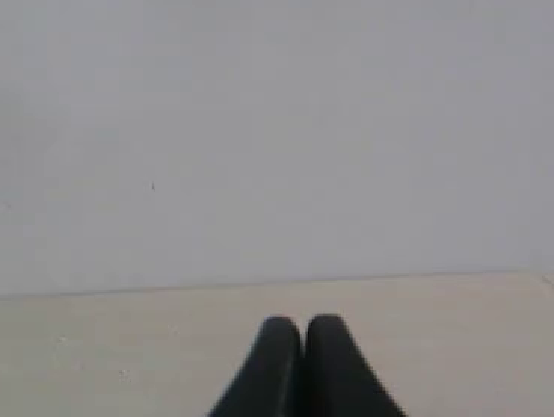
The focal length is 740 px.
Report the depth value at the surface at (192, 370). I need it in m. Roughly is fine. Just the number.
0.57

For this image, determine the depth of the surface at (89, 80). I need it in m. Roughly is fine. Just the number.
0.62

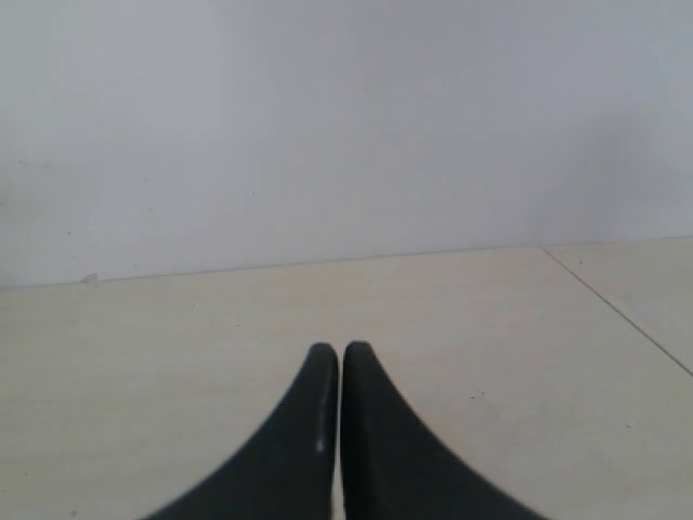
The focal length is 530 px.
Report the depth value at the surface at (177, 139). I need it in m. Roughly is fine. Just the number.
0.61

For this image, determine the depth of the surface at (534, 340). I need it in m. Roughly is fine. Just the number.
0.52

